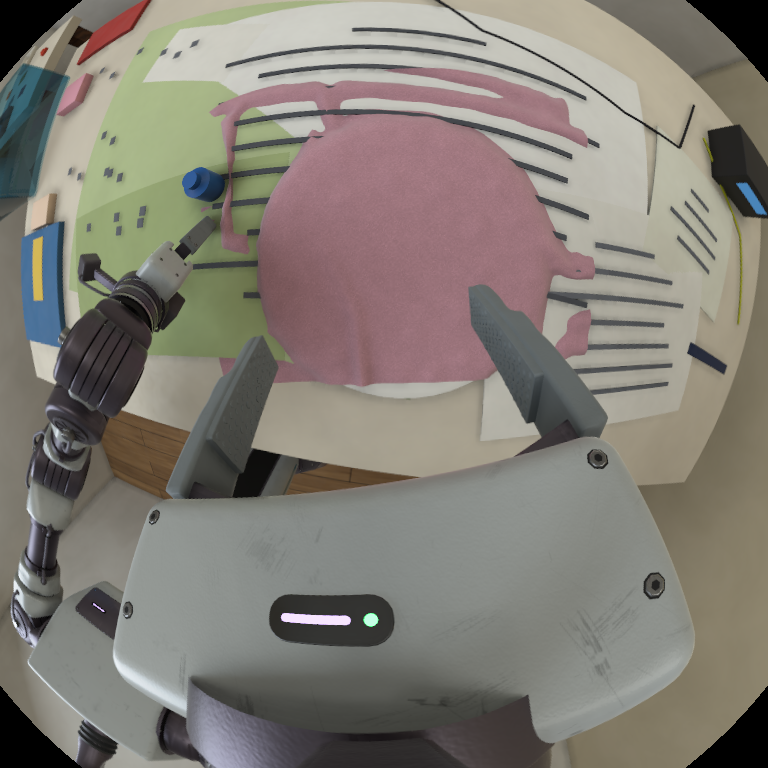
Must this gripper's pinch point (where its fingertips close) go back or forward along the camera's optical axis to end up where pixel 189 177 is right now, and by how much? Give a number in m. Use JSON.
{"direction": "forward", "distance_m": 0.092}

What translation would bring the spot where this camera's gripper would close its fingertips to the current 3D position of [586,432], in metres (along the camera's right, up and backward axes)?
(0.059, -0.040, 0.083)

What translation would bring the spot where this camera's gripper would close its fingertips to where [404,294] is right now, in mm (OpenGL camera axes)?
(33, 77, -190)

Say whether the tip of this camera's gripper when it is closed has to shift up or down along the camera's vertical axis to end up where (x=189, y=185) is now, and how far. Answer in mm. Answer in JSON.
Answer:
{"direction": "up", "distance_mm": 209}

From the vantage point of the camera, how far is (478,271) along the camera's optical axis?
31.7cm

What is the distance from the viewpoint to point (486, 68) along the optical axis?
0.694ft

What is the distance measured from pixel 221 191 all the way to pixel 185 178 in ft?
0.192

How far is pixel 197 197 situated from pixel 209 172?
35 mm

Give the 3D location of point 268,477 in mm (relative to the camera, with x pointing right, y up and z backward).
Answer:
(-369, -299, -860)

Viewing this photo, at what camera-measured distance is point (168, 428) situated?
4.477ft

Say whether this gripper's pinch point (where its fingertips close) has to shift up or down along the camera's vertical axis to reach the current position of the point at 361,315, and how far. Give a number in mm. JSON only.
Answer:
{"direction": "up", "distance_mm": 53}

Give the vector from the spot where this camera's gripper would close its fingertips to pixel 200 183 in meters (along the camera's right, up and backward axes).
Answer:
(-0.213, 0.215, -0.105)

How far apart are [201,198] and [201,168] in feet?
0.134

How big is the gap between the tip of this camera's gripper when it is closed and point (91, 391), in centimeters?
21.5

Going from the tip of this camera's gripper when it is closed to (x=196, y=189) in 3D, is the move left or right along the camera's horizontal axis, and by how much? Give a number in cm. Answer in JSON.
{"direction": "left", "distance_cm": 22.0}

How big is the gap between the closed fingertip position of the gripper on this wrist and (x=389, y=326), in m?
0.210

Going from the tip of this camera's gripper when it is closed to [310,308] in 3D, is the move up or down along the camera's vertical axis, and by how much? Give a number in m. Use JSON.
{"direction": "up", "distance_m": 0.064}

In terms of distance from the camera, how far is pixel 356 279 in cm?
32.8

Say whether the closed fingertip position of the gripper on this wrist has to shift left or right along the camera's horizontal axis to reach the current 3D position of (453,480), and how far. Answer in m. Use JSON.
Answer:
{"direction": "right", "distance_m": 0.021}

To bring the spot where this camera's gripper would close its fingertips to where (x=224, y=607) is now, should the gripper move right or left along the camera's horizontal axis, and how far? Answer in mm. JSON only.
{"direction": "left", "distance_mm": 18}
